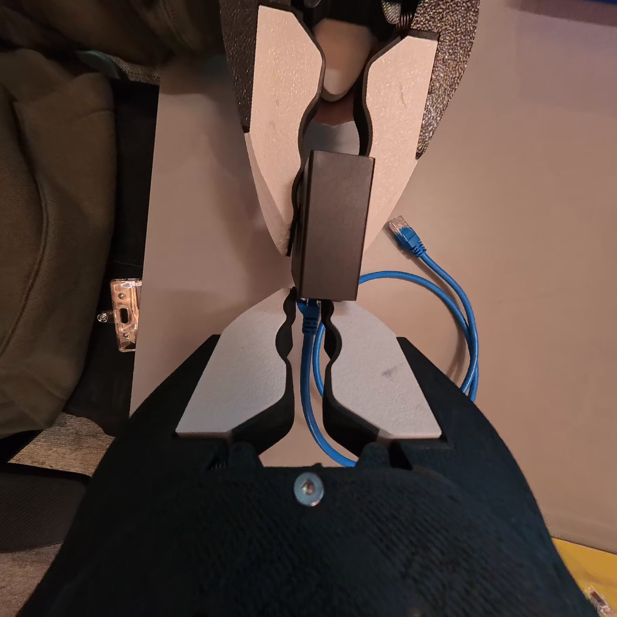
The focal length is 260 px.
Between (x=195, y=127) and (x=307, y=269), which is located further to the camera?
(x=195, y=127)

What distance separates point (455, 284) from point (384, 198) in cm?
15.2

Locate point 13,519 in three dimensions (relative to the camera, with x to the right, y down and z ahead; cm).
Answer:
(-29.6, 21.1, 25.9)

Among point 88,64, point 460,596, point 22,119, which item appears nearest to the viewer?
point 460,596

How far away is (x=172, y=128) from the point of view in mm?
219

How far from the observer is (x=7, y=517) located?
258mm

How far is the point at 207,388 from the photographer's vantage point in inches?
2.94

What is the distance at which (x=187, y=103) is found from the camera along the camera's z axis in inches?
8.57

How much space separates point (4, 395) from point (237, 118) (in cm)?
31.3

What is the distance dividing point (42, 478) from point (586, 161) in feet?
1.993

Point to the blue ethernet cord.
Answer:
(308, 334)

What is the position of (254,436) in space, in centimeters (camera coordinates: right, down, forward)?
(-1.4, 3.4, 6.8)

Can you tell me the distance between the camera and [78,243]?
8.12 inches

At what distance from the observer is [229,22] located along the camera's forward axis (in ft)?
0.317

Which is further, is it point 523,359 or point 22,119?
point 523,359

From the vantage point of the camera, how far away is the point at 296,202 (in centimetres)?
12.3

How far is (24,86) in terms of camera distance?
0.733 feet

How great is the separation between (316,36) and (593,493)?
1.533 ft
